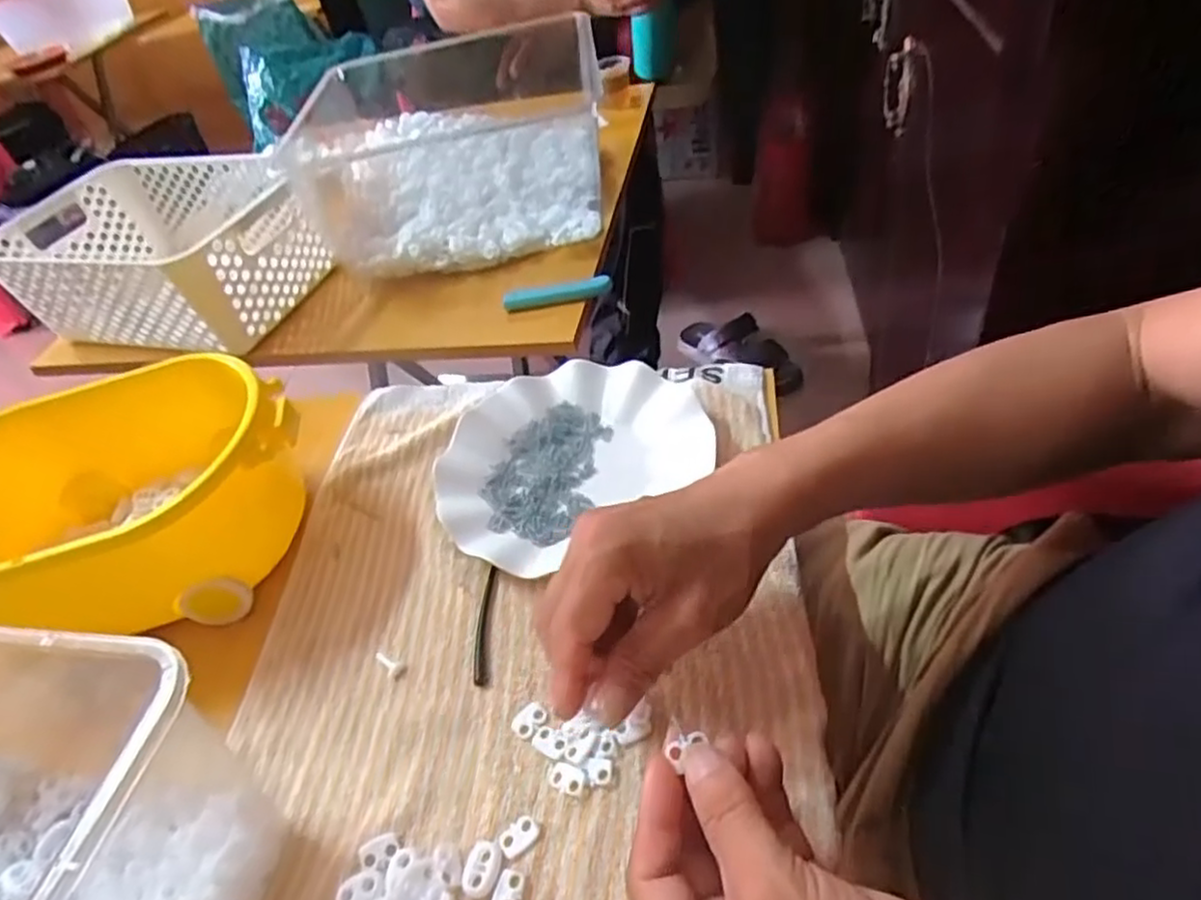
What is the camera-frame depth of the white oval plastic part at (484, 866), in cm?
32.4
